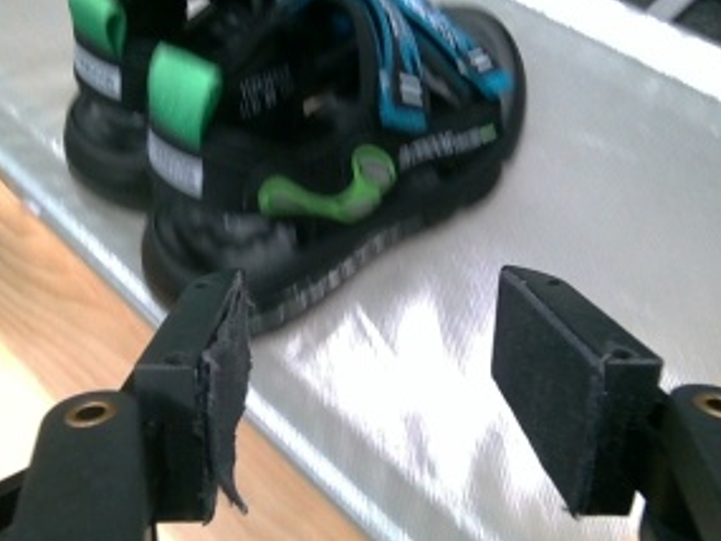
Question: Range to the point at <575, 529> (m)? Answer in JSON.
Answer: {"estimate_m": 0.179}

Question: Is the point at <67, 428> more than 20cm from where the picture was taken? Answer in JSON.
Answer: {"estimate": false}

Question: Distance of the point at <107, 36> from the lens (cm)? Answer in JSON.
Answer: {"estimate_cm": 17.1}

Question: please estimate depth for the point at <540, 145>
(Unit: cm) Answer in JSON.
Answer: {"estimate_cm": 24.9}

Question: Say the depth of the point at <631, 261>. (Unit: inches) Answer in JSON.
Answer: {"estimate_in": 8.7}

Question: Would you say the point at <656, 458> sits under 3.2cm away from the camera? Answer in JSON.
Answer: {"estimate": false}

